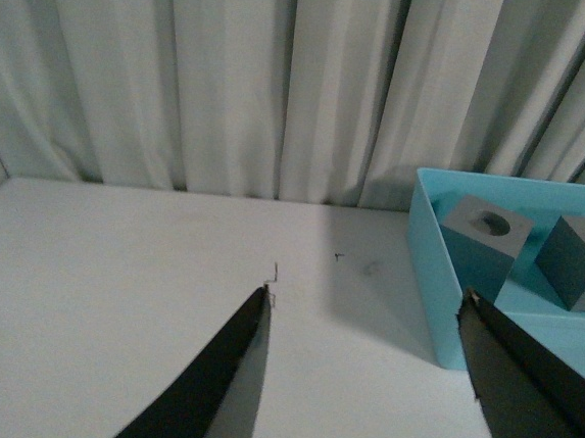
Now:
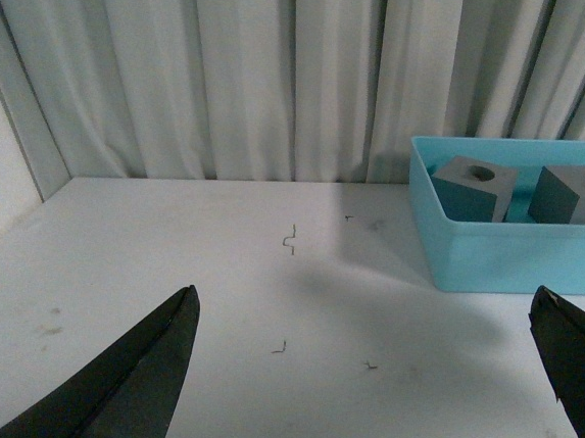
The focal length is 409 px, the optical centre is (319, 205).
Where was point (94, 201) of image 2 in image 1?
[35, 213]
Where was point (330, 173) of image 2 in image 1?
[319, 193]
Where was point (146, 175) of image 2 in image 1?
[102, 179]
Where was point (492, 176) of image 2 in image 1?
[508, 228]
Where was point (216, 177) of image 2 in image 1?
[187, 188]
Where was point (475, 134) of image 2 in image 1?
[486, 166]
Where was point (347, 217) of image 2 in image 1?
[337, 256]
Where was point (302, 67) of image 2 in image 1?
[299, 78]
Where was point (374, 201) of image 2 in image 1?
[367, 234]
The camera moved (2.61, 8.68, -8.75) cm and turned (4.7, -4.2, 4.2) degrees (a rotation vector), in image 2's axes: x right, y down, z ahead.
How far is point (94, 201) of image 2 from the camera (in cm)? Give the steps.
Match in image 1: (35, 213)
Lens distortion: small
Corrected for the turn = (35, 213) rotated by (-4.7, 4.2, -4.2) degrees = (78, 264)
Disparity in y = 264 - 201 = 63 px
Pixels from centre = 264 - 205 = 59 px
Depth = (focal length * move down - pixels from centre * move ahead) / disparity = (409 * 8.68 - 59 * (-8.75)) / 63 = (3550.12 - (-516.25)) / 63 = 4066.37 / 63 = 64.5 cm
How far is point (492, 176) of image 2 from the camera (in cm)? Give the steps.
Match in image 1: (508, 228)
Lens distortion: small
Corrected for the turn = (508, 228) rotated by (-4.7, 4.2, -4.2) degrees = (550, 248)
Disparity in y = 248 - 176 = 72 px
Pixels from centre = 248 - 205 = 43 px
Depth = (focal length * move down - pixels from centre * move ahead) / disparity = (409 * 8.68 - 43 * (-8.75)) / 72 = (3550.12 - (-376.25)) / 72 = 3926.37 / 72 = 54.5 cm
